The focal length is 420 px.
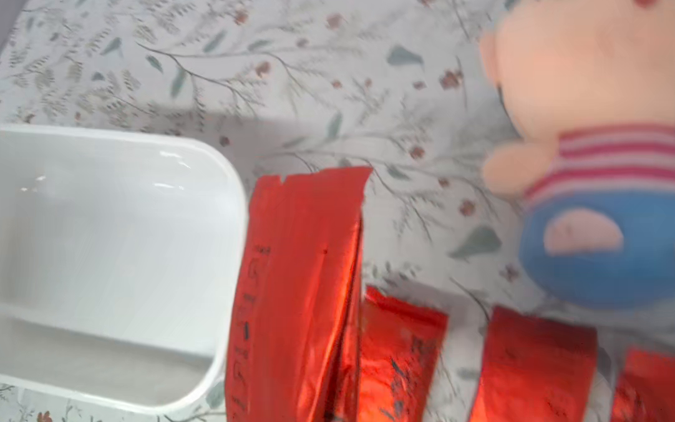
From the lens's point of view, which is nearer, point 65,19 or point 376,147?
point 376,147

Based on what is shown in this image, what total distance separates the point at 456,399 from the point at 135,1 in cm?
53.9

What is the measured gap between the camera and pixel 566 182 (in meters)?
0.216

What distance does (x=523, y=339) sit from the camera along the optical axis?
0.239m

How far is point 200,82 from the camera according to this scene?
42.9 cm

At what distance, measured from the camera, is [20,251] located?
34.9 centimetres

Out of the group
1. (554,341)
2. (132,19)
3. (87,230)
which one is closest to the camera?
(554,341)

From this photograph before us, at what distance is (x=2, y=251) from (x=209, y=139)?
0.654 feet

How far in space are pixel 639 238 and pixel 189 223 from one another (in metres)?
0.297

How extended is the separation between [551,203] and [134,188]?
1.014 ft

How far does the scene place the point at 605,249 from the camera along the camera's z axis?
7.88 inches

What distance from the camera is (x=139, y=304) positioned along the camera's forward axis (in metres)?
0.336

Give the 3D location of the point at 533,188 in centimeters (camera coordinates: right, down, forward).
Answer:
(10.2, -0.9, 23.1)

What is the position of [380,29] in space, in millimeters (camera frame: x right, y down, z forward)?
(34, -141, 381)

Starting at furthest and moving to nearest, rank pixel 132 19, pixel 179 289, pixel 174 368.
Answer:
pixel 132 19 → pixel 179 289 → pixel 174 368

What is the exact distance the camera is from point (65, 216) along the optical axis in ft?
1.182

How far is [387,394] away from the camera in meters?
0.238

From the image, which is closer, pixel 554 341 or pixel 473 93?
pixel 554 341

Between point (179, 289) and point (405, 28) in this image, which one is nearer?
point (179, 289)

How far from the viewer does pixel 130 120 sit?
442mm

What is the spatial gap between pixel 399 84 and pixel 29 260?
349mm

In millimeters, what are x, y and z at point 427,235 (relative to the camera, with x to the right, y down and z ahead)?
(61, 17, 296)

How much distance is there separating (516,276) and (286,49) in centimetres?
27.7
